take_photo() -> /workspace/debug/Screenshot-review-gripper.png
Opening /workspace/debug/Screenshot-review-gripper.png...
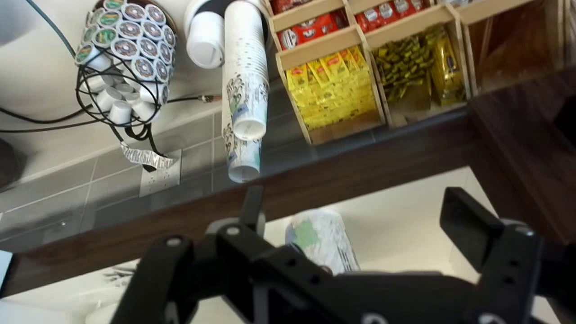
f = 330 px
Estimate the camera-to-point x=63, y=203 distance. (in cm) 96.1
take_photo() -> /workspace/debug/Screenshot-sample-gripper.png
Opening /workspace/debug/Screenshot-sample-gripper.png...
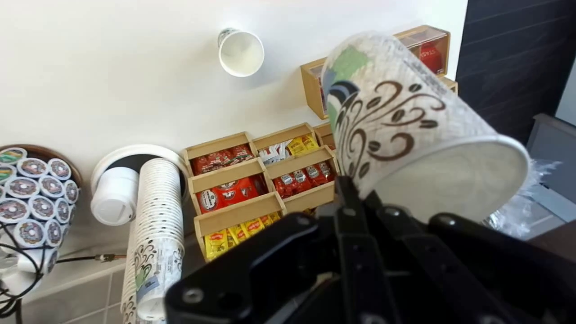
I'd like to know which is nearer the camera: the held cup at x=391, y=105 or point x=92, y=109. held cup at x=391, y=105
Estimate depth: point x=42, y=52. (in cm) 61.9
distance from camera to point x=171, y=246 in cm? 58.1
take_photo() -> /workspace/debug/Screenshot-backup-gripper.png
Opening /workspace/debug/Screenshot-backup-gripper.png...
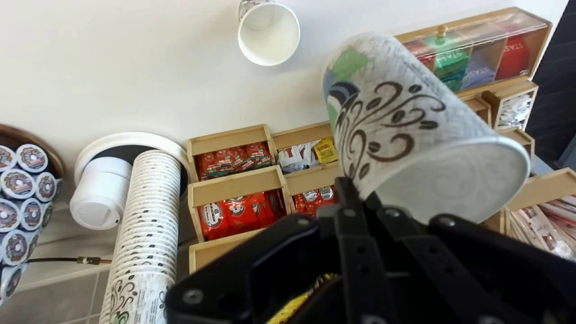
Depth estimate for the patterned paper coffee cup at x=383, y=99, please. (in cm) 15.4
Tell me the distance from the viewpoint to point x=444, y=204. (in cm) 17.7
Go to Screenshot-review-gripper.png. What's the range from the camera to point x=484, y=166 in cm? 29.2
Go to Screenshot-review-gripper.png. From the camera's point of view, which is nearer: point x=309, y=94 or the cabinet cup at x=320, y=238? cabinet cup at x=320, y=238
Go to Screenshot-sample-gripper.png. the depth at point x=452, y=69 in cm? 98.0
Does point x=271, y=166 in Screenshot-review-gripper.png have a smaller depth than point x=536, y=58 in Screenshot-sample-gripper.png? Yes
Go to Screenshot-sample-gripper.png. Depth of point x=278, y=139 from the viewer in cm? 86.6
